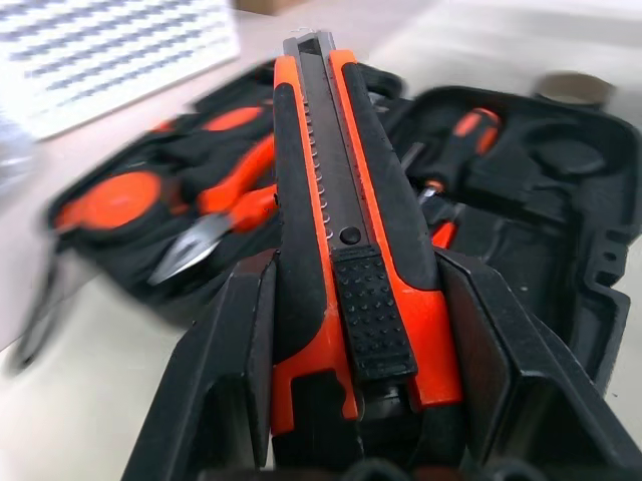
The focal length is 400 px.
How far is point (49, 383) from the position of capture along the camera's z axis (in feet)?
0.587

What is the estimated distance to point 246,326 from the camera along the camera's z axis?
0.067 m

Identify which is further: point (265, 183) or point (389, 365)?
point (265, 183)

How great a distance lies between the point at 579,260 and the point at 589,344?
4.4 centimetres

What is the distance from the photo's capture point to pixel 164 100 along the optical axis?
375mm

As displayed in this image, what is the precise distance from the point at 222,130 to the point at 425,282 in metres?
0.221

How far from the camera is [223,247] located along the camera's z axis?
0.201 metres

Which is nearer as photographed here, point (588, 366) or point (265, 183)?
point (588, 366)

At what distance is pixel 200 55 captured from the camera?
1.298 ft

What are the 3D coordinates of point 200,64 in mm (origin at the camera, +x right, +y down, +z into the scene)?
(-122, -181, 399)

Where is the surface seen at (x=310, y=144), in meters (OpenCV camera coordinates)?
(-0.003, -0.030, 0.120)

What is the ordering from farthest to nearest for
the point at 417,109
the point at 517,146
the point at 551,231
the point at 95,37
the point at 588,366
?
the point at 95,37 → the point at 417,109 → the point at 517,146 → the point at 551,231 → the point at 588,366

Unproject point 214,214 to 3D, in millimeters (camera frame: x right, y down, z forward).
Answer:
(-58, -15, 216)

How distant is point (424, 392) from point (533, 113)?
0.248 metres

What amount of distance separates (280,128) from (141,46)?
31.5 cm

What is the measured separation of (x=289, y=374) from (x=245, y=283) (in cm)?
2.0

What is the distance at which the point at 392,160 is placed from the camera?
11.1 centimetres

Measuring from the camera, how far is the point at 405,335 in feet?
0.250

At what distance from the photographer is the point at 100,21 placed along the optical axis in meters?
0.333

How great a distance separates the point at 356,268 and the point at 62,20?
1.200 feet

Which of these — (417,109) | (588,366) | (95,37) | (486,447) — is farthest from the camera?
(95,37)

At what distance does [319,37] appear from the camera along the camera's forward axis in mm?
156

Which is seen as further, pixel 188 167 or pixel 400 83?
pixel 400 83
